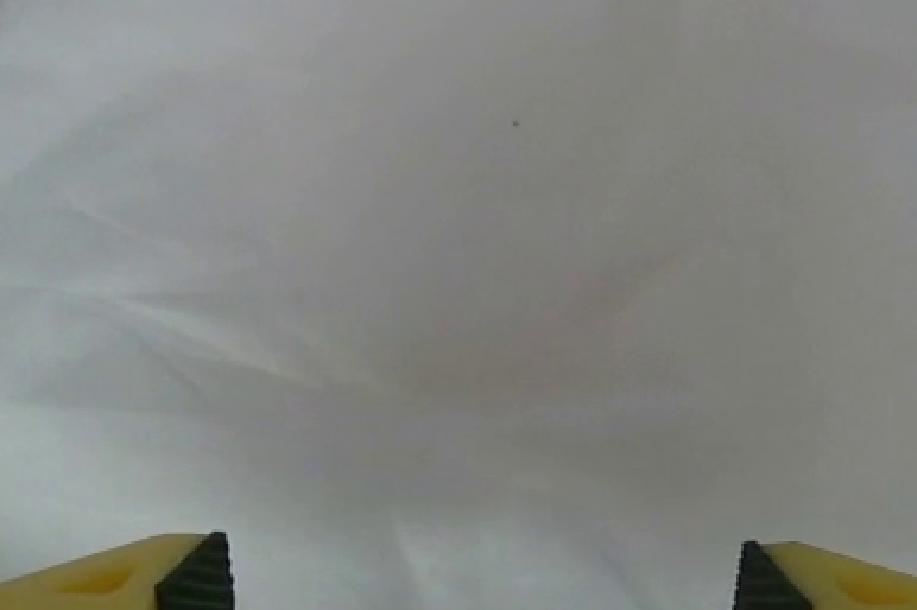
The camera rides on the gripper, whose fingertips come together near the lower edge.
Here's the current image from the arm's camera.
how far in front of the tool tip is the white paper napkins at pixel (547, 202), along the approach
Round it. Approximately 0.06 m
